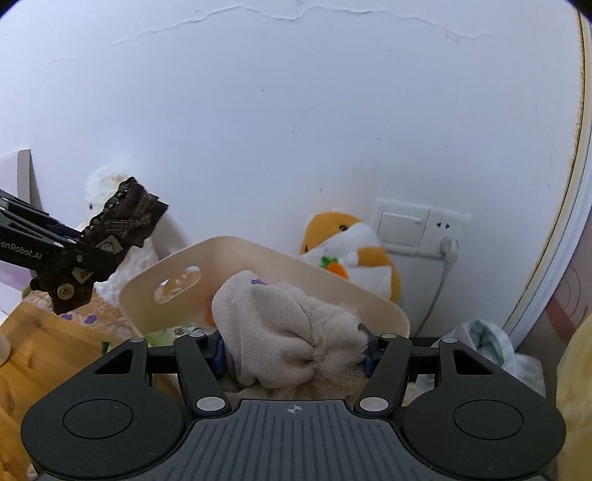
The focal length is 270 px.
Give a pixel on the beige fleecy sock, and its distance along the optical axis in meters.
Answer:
[281,325], 0.105 meters

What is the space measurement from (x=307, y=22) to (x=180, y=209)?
36.7 centimetres

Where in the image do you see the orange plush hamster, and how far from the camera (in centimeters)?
[351,244], 36.0 centimeters

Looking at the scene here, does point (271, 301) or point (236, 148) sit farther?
point (236, 148)

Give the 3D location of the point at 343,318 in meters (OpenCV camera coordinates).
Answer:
(0.020, 0.025, 0.109)

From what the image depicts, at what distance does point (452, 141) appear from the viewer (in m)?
0.333

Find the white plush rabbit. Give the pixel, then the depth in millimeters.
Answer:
(107, 177), 353 millimeters

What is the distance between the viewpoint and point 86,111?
35.6 cm

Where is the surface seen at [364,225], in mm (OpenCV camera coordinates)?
(98, -45, 377)

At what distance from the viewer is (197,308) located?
39.4 centimetres

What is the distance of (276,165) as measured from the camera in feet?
1.291

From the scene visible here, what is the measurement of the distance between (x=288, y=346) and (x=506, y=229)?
484 millimetres

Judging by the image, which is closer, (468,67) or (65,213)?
(468,67)

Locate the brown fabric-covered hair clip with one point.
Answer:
(130, 218)

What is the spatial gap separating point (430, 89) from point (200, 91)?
13.23 inches

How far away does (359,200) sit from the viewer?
15.90 inches

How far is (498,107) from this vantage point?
0.938 ft

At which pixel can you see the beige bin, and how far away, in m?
(370, 296), 0.299 m

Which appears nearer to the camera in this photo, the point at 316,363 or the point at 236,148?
the point at 316,363

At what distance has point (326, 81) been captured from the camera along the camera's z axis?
0.319 meters

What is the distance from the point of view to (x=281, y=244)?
46.0 cm

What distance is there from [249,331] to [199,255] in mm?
301
